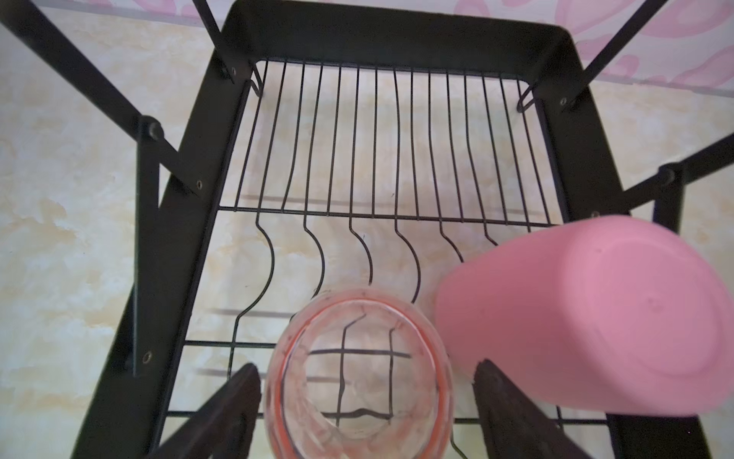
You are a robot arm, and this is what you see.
For 'the gripper does not have the pink cup on its ___ side' to be accurate in the camera view, which word goes in the blank, left or right? left
Nudging the pink cup sideways with fingers on its right side in the camera's view: toward the gripper or away from the gripper? toward the gripper
